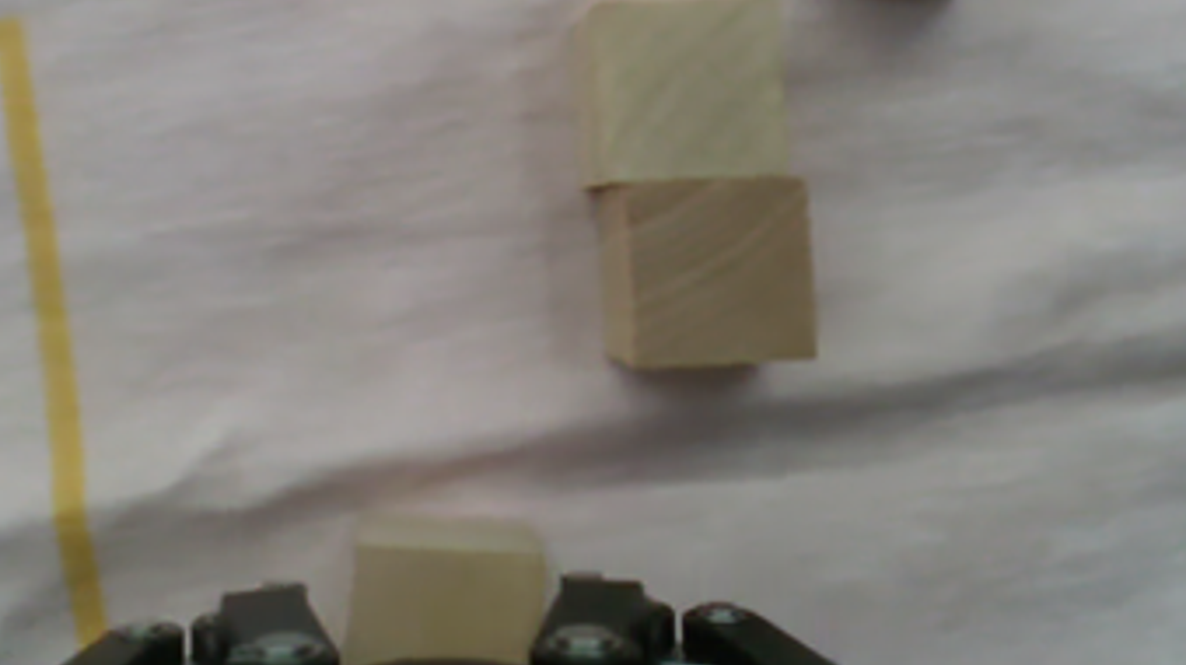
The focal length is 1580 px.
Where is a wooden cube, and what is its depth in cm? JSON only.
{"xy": [704, 239], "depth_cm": 25.4}
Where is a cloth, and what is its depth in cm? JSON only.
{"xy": [1138, 530], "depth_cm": 28.4}
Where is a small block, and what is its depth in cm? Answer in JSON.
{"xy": [446, 586], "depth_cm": 22.1}
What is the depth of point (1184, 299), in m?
0.28
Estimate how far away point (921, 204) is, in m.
0.28
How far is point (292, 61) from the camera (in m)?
0.28
